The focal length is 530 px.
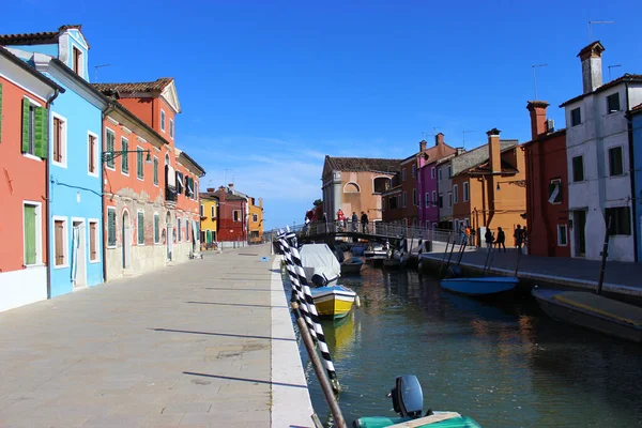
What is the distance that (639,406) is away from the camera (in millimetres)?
7906

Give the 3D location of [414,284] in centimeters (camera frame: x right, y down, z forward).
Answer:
(483, 361, 2758)

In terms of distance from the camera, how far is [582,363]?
34.2 ft

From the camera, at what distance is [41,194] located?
44.5 feet

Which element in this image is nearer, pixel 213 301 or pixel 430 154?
pixel 213 301

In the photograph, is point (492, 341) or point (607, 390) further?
point (492, 341)

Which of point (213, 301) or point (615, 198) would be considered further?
point (615, 198)

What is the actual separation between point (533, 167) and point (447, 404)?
24.6 m

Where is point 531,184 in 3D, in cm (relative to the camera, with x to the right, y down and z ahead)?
(1184, -166, 3011)

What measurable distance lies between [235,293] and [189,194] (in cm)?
2124

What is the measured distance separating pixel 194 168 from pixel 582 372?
31529 millimetres

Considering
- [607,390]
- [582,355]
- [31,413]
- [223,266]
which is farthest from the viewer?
[223,266]

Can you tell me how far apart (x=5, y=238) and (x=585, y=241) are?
937 inches

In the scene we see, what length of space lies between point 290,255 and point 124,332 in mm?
3044

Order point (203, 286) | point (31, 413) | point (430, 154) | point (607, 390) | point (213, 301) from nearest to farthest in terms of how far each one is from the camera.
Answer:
point (31, 413) < point (607, 390) < point (213, 301) < point (203, 286) < point (430, 154)

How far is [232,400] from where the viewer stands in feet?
17.1

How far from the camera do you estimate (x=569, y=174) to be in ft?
87.2

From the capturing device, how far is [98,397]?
5328mm

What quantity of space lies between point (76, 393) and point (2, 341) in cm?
350

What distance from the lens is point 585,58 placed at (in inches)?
1005

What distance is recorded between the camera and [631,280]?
1594 cm

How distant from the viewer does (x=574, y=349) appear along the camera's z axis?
11617 mm

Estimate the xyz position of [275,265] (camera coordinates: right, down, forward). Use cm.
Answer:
(-239, 273, 2812)
